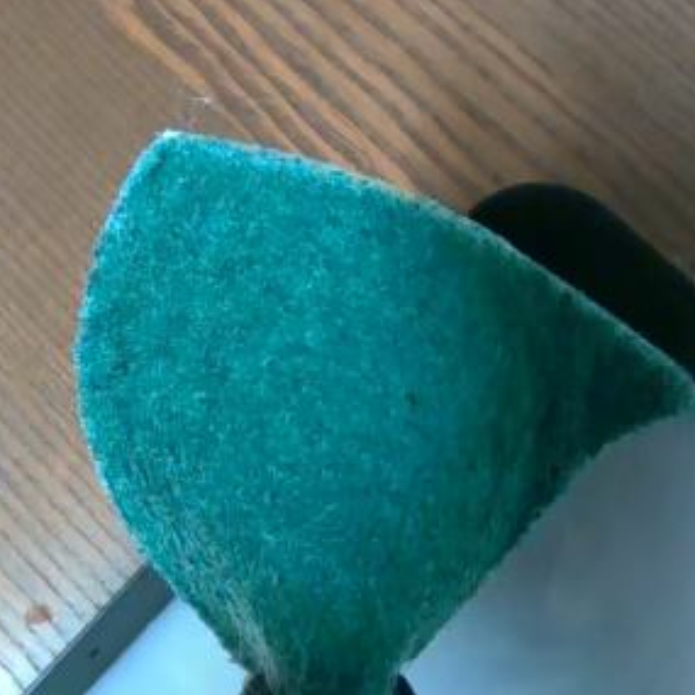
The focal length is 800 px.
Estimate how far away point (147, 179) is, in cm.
9.1
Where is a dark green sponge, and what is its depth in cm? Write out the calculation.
Location: (357, 386)
Edge pixels: (122, 193), (494, 562)
Size in pixels = √((494 − 122)² + (562 − 193)²) = 524 px
True size ≈ 5.9 cm
Depth = focal length × true size / size in pixels = 800 × 5.9 / 524 = 9.0 cm
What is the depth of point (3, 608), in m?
0.227
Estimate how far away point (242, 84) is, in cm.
24.5
